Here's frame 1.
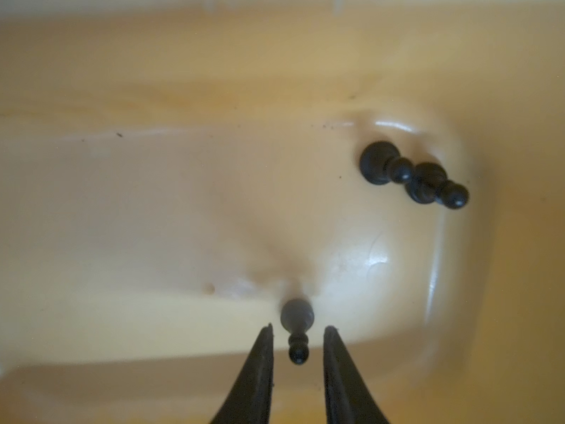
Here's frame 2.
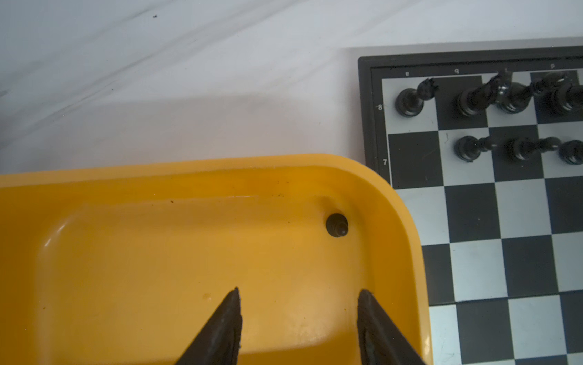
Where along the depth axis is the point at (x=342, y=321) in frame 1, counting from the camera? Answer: 11.7 centimeters, roughly.
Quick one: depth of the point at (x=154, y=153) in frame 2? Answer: Around 17.5 centimeters.
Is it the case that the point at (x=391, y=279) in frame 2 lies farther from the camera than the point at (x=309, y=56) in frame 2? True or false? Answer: false
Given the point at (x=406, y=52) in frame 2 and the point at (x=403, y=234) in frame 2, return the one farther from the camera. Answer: The point at (x=406, y=52) in frame 2, I'd say.
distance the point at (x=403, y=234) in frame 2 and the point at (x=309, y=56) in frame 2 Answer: Roughly 13.8 centimeters.
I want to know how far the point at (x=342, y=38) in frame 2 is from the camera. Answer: 17.7 centimeters.
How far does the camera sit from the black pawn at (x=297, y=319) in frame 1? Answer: Somewhere near 10.7 centimeters.
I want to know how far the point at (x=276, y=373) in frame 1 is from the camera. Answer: About 12.8 centimeters.
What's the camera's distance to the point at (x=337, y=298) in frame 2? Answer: About 16.7 centimeters from the camera.
